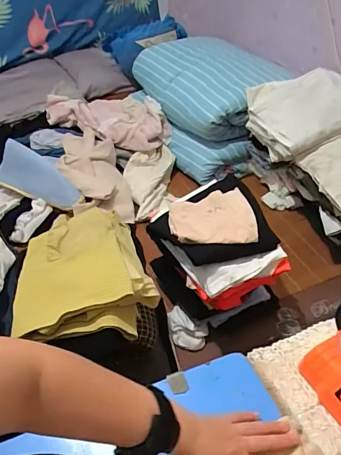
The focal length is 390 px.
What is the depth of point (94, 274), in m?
0.660
